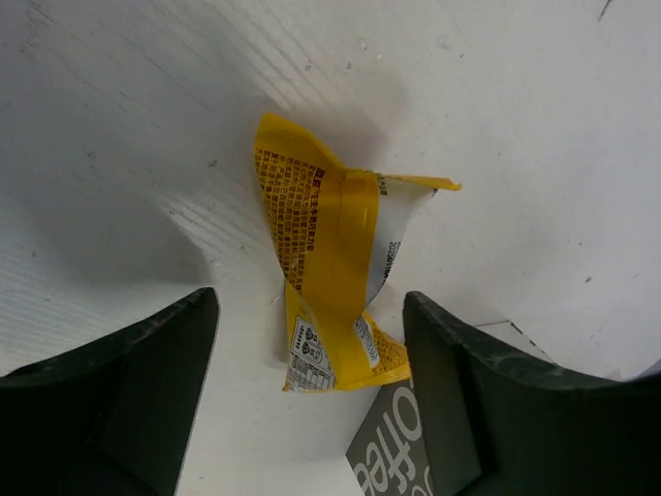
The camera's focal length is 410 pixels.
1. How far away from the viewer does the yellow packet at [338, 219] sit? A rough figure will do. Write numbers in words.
one hundred thirty millimetres
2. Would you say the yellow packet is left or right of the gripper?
right
